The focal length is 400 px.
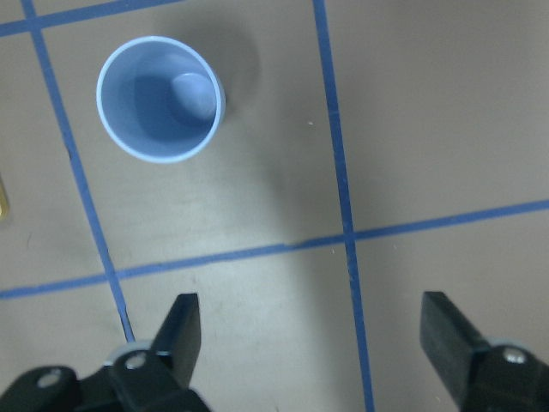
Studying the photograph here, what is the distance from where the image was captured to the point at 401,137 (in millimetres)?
379

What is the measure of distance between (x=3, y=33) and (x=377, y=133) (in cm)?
35.3

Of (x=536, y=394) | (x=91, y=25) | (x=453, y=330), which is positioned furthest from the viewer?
(x=91, y=25)

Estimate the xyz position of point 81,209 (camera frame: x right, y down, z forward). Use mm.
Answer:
(-188, 2, 382)

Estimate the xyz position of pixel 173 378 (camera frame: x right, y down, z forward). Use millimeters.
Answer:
(-24, 40, 93)

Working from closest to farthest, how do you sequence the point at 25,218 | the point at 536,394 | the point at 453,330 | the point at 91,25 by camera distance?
the point at 536,394 < the point at 453,330 < the point at 91,25 < the point at 25,218

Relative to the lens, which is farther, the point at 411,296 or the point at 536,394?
the point at 411,296

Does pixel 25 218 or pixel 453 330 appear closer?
pixel 453 330

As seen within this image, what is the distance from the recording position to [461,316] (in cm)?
12.2

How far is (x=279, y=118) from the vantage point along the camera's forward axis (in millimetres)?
364

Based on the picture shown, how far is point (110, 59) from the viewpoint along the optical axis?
264 millimetres

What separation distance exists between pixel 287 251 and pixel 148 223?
13.8cm

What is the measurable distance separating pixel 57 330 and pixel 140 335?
86 mm

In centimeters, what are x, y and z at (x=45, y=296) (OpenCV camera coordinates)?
(-23.5, 9.1, 40.4)

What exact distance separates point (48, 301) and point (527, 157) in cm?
49.7

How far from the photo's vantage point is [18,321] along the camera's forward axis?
0.41 m

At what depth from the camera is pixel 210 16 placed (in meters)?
0.35

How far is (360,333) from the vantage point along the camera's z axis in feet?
1.36

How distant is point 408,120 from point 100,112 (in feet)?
0.88

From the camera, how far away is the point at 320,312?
41.0cm

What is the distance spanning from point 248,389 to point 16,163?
32.3 centimetres

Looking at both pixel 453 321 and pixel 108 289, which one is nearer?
pixel 453 321

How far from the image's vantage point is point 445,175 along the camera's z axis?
38.7 cm
